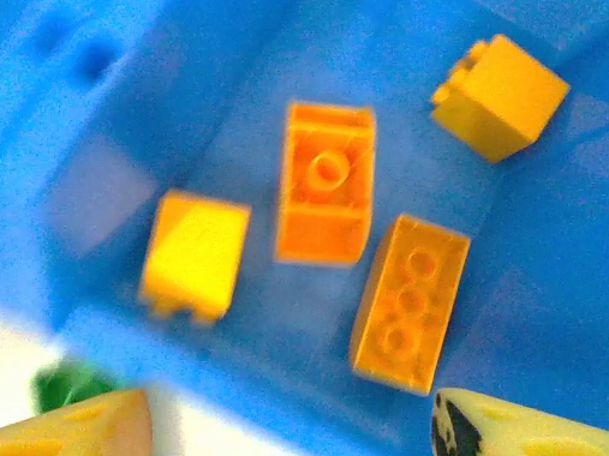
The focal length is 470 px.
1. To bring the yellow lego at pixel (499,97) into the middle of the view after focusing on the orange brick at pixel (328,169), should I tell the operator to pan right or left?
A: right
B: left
A
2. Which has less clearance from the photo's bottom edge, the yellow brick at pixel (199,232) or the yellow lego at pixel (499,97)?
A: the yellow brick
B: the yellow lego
A
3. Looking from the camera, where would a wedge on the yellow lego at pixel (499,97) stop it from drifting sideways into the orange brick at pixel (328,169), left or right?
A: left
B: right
A
